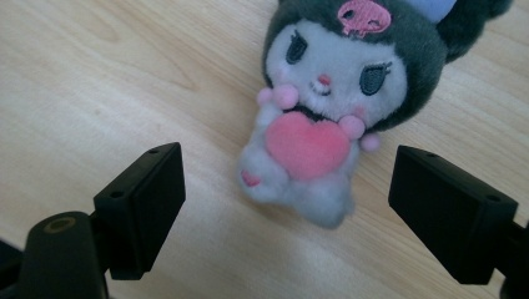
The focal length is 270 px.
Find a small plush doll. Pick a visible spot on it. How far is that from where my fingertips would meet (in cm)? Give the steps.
Where the fingertips would meet: at (285, 165), depth ≈ 11.2 cm
Small plush doll: at (357, 54), depth ≈ 9.7 cm
Ahead = object depth − fingertip depth = 9.7 − 11.2 = -1.5 cm
Right of the fingertips ≈ 2.5 cm
Down from the fingertips ≈ -4.1 cm
Total distance = √(ahead² + right² + down²) = √((-1.5)² + 2.5² + (-4.1)²) = 5.0 cm
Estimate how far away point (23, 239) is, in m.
0.16
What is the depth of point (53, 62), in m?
0.14
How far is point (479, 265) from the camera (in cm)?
6.7
